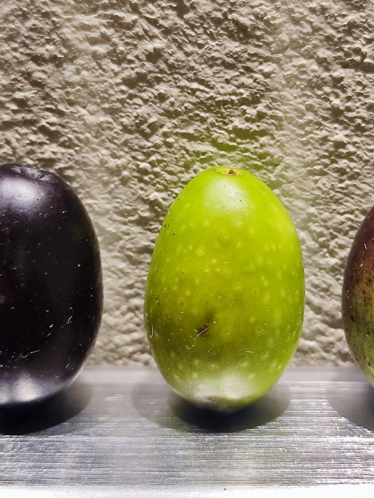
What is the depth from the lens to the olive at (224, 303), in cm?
5.0
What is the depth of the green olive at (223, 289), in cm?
5.0
